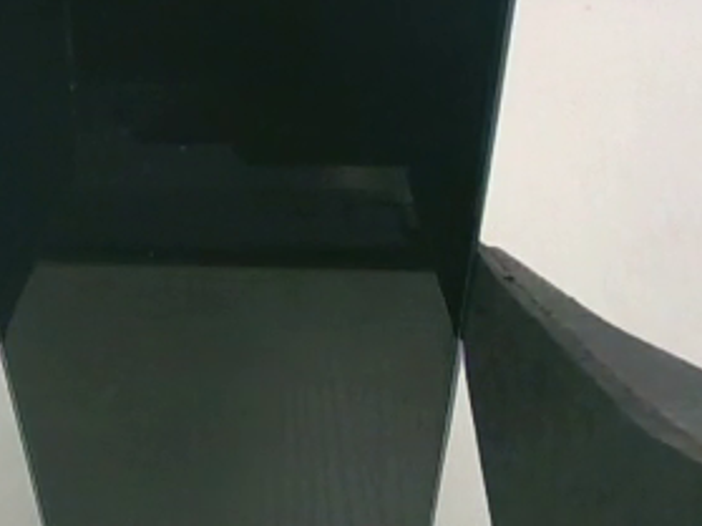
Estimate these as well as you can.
Input: Tell me how far into the scene the spot at pixel x=79, y=494 sits, measured from the camera.
Output: 16.9 centimeters
Input: Camera-to-spot at pixel x=152, y=260 range?
Output: 13.8 centimeters
Input: How far away from the viewer does the spot at pixel x=273, y=210 sit?
Output: 13.5 centimeters
